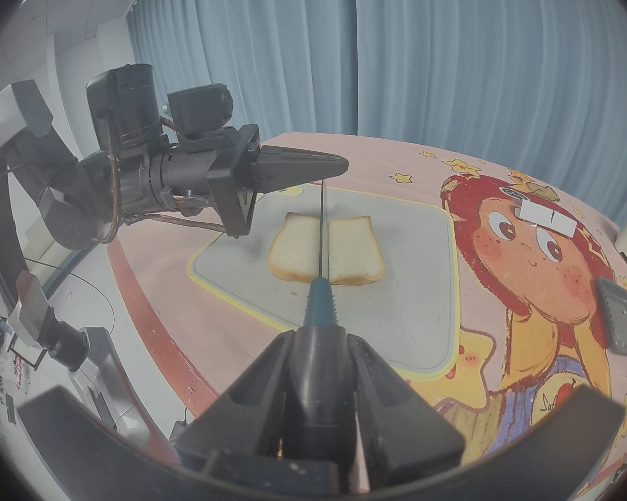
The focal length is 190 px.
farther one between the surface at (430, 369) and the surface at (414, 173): surface at (414, 173)
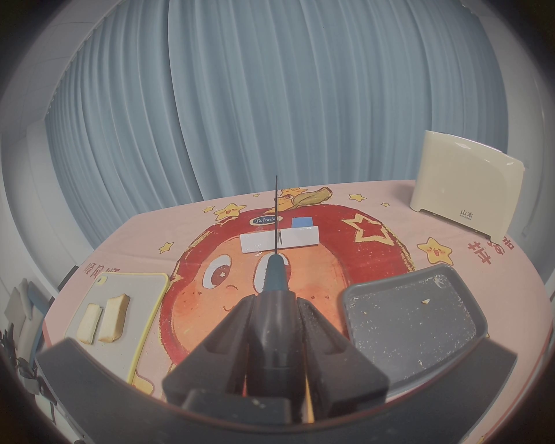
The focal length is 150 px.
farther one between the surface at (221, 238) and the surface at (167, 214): surface at (167, 214)
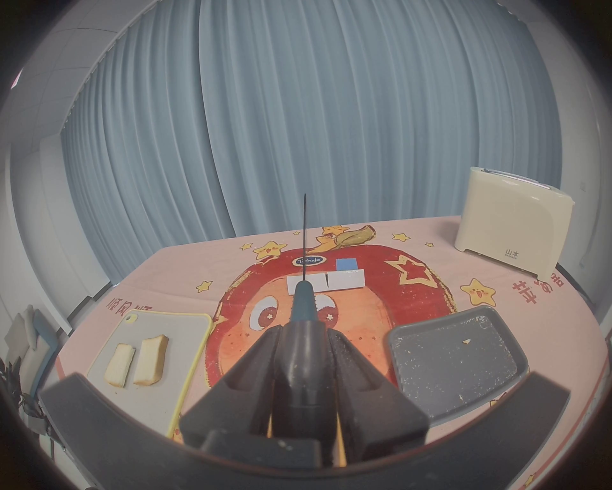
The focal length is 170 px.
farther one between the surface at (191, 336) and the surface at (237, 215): surface at (237, 215)
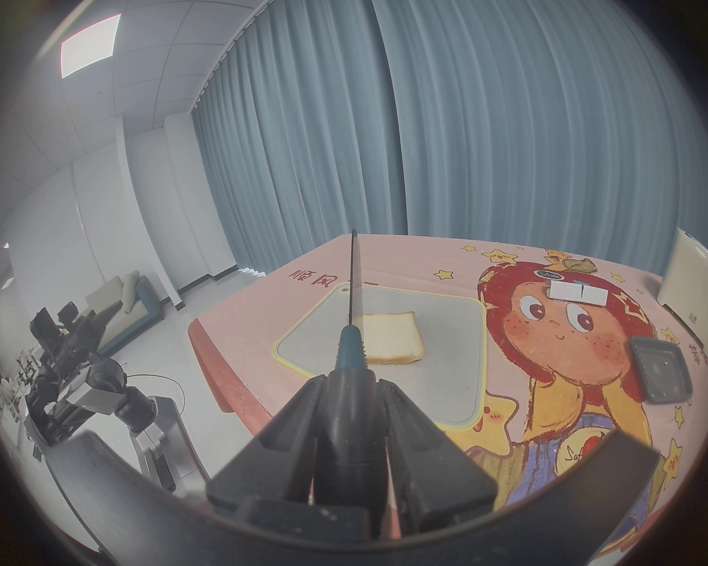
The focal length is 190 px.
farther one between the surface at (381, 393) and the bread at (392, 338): bread at (392, 338)
